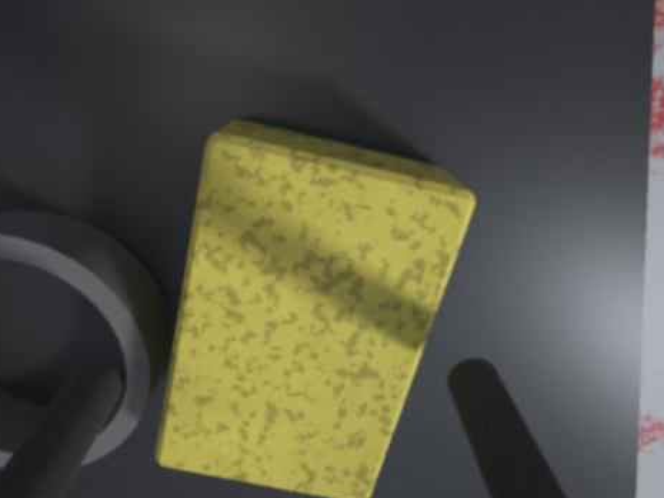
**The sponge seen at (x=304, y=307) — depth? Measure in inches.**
Roughly 5.3 inches.

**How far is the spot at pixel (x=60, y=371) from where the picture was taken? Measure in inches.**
Somewhere near 7.3 inches.

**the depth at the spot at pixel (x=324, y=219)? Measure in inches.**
4.9 inches or so.

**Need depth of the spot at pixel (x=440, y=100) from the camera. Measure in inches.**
Roughly 6.0 inches from the viewpoint.

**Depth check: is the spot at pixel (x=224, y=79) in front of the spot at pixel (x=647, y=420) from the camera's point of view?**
yep

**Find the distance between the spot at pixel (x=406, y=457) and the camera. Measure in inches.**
It's 8.1 inches away.

